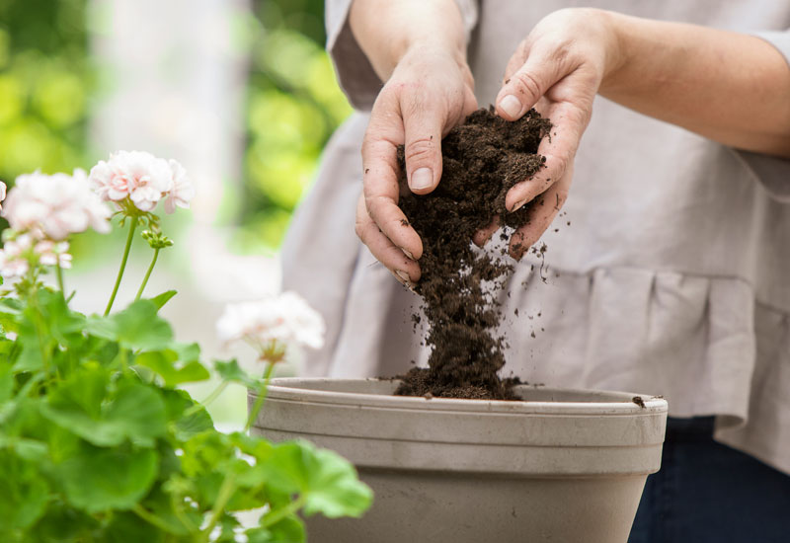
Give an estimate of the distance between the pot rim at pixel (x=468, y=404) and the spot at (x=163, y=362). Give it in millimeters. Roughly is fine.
221

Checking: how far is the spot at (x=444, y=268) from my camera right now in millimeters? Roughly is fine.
1114

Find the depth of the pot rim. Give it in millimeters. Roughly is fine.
897

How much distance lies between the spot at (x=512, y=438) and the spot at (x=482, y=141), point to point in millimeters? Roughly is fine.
325

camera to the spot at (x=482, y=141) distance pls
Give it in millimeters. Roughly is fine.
1119

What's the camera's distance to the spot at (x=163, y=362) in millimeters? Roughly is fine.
842

